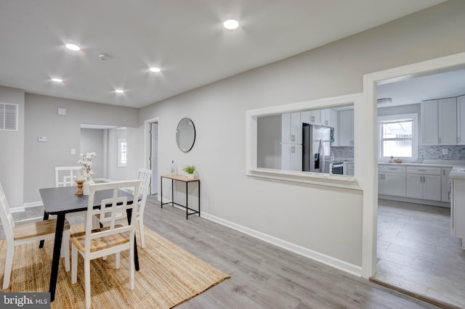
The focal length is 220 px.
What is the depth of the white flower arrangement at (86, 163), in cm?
263.3
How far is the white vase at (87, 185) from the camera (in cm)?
256.2
